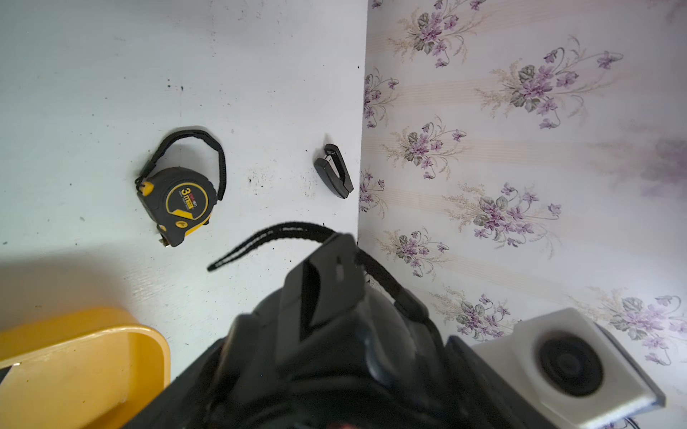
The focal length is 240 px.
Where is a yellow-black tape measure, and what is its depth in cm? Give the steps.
Pixel: (177, 195)
Endpoints: (156, 223), (214, 139)
Size in pixels = sqrt((214 - 156)^2 + (223 - 139)^2) = 102 px
Physical size: about 10.7 cm
Distance = focal length * physical size / size in pixels = 240 * 10.7 / 102 = 25.2 cm
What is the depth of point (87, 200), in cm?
21.1
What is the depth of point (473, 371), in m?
0.074
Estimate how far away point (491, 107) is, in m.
0.448
